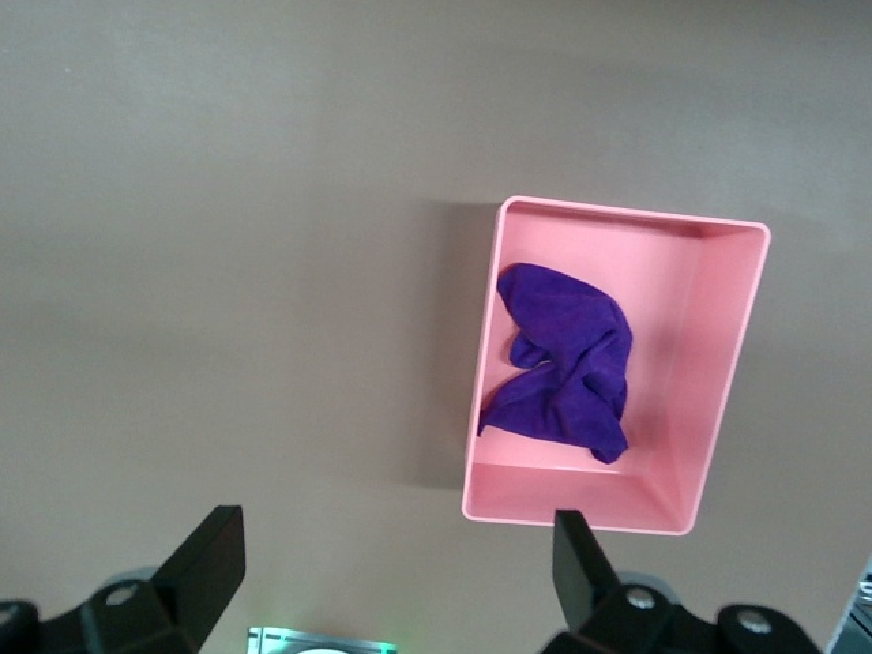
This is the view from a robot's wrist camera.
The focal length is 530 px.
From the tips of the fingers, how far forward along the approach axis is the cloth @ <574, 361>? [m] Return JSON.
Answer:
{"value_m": 0.378}
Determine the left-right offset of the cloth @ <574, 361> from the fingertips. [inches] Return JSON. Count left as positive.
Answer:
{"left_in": -6.0}
